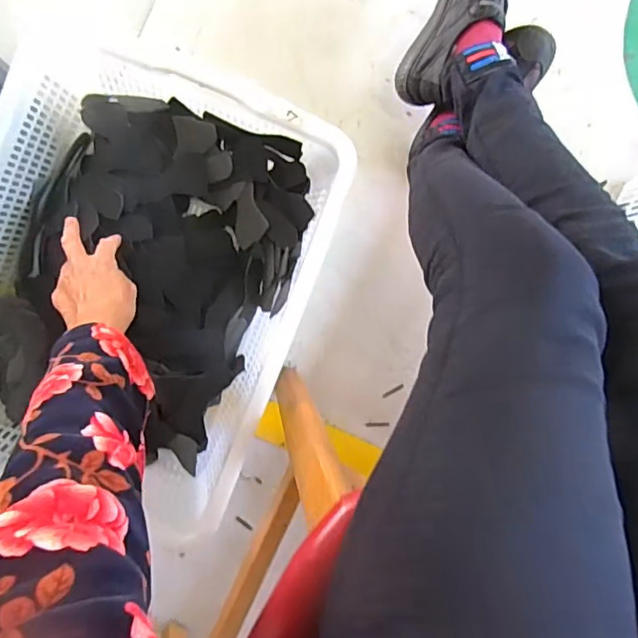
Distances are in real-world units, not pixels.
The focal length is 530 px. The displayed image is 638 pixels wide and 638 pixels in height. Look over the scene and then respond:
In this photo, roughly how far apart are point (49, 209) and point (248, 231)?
27.7cm

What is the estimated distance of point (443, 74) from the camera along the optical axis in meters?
0.629

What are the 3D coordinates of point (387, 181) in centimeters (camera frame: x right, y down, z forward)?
(9.8, -20.4, 77.0)

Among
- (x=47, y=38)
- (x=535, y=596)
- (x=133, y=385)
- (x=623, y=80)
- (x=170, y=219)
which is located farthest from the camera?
(x=623, y=80)

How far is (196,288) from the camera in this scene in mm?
708

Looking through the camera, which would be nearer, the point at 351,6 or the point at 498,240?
the point at 498,240

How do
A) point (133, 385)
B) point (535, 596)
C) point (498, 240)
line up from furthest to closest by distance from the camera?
1. point (133, 385)
2. point (498, 240)
3. point (535, 596)

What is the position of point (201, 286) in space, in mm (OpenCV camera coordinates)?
(-163, -45, 712)

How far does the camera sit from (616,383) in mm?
382

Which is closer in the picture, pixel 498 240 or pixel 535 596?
pixel 535 596

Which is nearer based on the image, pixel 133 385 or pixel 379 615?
pixel 379 615

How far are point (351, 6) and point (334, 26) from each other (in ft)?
0.126

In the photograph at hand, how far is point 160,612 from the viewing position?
32.40 inches

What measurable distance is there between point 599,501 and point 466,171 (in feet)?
1.035

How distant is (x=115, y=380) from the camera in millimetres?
412

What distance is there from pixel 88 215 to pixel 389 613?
0.535 metres

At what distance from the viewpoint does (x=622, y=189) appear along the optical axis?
32.74 inches

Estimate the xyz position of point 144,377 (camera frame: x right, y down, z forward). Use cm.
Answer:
(-15.7, 5.1, 46.8)

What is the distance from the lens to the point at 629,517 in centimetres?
36.0

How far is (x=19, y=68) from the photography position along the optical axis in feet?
1.810

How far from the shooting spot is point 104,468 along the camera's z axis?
34.2 cm

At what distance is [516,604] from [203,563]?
0.617m

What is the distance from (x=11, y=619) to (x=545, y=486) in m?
0.294
